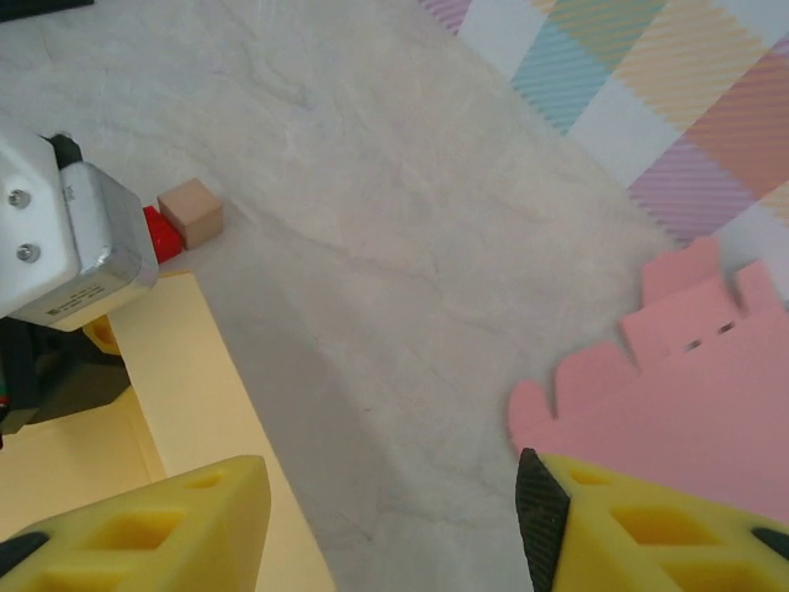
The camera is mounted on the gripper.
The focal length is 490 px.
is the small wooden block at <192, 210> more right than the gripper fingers no
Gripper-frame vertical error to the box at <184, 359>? You'd move 1.4 inches down.
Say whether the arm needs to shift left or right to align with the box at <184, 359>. That's left.
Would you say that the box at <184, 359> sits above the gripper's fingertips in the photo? Yes.
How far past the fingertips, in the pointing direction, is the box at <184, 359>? Looks like 3.7 inches.
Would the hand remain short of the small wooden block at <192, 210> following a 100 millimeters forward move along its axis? yes
